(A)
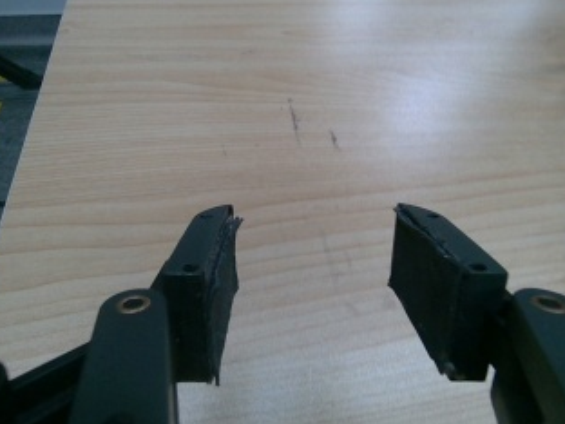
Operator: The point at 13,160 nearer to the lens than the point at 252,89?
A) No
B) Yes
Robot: A
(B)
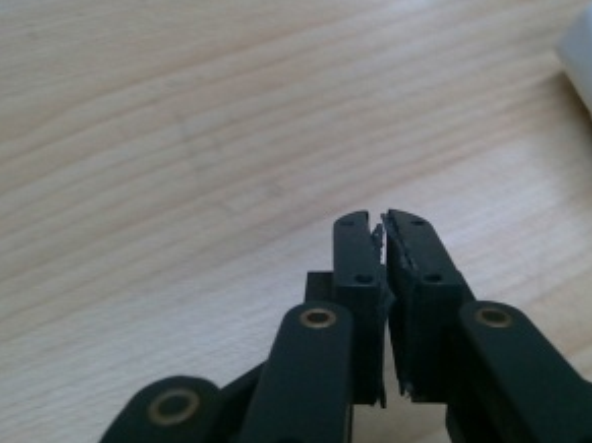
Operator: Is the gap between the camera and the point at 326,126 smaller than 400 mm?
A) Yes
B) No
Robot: A
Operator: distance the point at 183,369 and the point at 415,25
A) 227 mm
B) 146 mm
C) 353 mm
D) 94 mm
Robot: B
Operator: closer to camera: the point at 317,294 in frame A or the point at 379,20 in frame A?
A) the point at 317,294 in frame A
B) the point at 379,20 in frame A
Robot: A
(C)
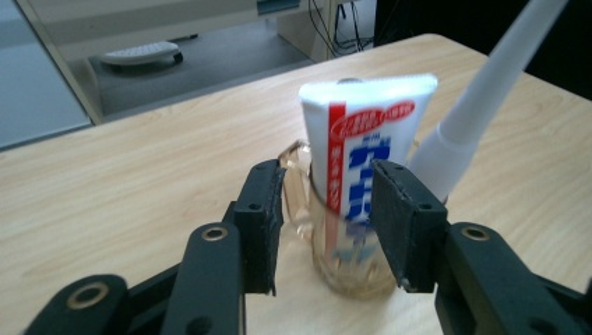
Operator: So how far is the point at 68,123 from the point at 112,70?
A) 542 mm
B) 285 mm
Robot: A
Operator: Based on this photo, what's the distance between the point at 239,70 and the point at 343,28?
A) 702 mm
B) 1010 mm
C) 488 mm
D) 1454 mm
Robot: A
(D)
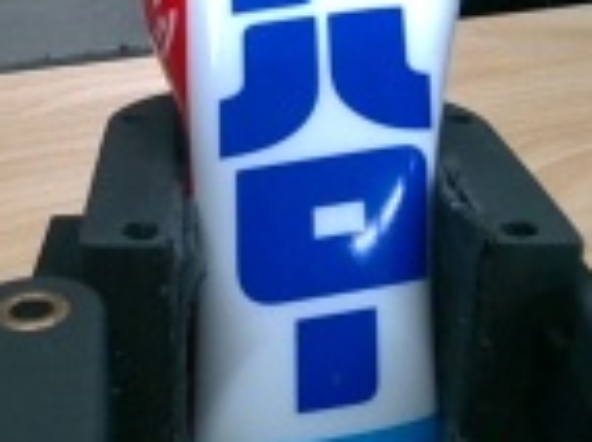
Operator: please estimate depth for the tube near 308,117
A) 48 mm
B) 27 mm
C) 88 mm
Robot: C
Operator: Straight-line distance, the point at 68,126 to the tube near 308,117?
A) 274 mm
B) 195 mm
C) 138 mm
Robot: A
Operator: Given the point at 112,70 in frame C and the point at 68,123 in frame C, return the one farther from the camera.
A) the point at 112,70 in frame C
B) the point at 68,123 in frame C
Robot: A
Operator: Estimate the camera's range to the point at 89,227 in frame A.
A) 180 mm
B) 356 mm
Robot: A
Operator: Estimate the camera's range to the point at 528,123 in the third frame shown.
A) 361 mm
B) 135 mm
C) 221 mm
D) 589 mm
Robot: A
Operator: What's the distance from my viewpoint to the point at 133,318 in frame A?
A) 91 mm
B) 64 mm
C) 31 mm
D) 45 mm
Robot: B
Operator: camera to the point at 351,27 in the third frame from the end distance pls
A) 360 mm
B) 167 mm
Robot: B
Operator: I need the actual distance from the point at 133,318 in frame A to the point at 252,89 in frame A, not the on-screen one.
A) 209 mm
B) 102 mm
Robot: A
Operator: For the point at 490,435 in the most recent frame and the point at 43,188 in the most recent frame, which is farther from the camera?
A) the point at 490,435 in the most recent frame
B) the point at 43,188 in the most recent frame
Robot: B
